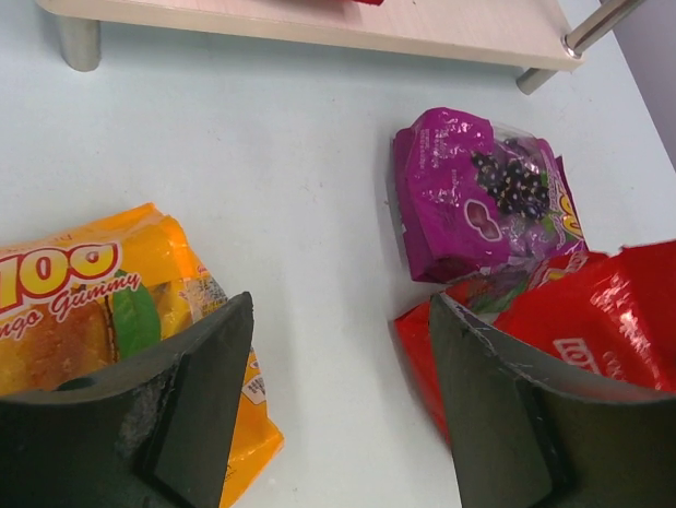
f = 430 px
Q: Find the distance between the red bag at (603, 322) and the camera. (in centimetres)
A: 19.9 cm.
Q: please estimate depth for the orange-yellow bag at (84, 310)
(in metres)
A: 0.167 m.
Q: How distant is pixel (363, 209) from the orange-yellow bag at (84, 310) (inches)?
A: 8.6 in.
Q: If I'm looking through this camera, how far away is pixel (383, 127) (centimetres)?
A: 38.2 cm.
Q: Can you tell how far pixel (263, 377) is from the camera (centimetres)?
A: 26.4 cm.
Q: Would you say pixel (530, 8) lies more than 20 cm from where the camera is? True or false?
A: True.
